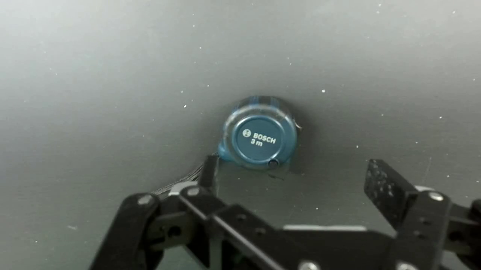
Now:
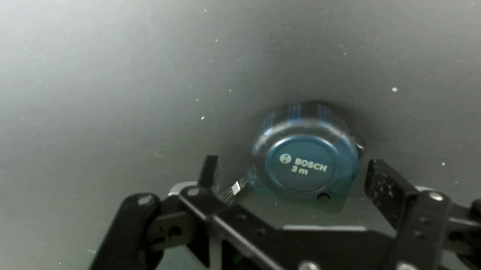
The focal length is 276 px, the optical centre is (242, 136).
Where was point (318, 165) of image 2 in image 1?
[270, 138]
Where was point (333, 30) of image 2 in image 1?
[282, 47]
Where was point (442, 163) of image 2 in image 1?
[357, 146]
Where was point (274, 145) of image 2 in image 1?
[239, 122]
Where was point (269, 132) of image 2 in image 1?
[236, 112]
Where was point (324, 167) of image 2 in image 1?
[273, 140]
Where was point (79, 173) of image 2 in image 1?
[71, 151]
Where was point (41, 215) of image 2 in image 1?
[27, 191]
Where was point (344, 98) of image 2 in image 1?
[290, 95]
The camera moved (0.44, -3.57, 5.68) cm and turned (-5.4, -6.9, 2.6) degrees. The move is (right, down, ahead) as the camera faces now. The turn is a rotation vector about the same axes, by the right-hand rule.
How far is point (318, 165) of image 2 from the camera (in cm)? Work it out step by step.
In image 1: (270, 138)
Lens distortion: small
Without the rotation = (270, 138) rotated by (5.4, 6.9, -2.6) degrees = (304, 110)
Disparity in y = 110 − 165 = -55 px
Pixels from centre = 110 − 136 = -26 px
Depth = (focal length × move down − pixels from centre × move ahead) / disparity = (276 × (-3.57) − (-26) × 5.68) / (-55) = (-985.32 − (-147.68)) / (-55) = -837.64 / (-55) = 15.2 cm
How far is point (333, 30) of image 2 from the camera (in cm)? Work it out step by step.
In image 1: (282, 47)
Lens distortion: small
Without the rotation = (282, 47) rotated by (5.4, 6.9, -2.6) degrees = (314, 12)
Disparity in x = 314 − 333 = -19 px
Pixels from centre = 314 − 242 = 72 px
Depth = (focal length × move right − pixels from centre × move ahead) / disparity = (276 × 0.44 − 72 × 5.68) / (-19) = (121.44 − 408.96) / (-19) = -287.52 / (-19) = 15.1 cm
